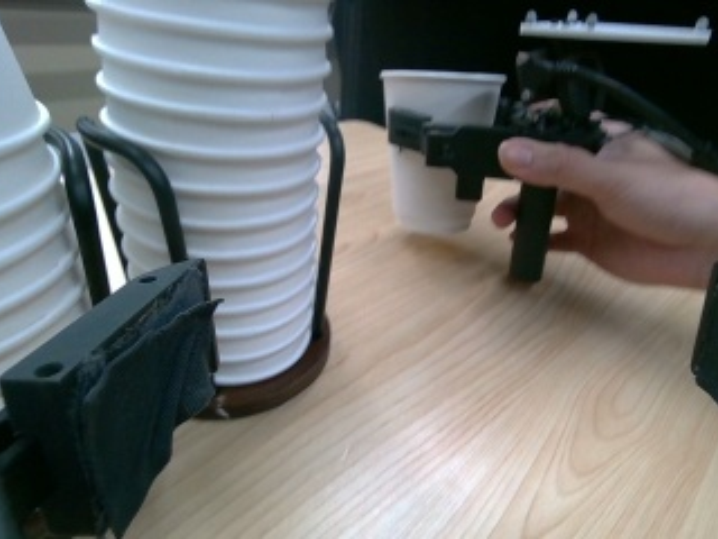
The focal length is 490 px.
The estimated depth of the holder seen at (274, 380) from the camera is 24.5cm.
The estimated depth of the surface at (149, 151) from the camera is 18.1cm.
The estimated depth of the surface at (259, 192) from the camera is 19.1cm.
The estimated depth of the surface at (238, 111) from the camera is 17.2cm.
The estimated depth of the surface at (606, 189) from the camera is 25.4cm.
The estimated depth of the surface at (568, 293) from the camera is 34.8cm.
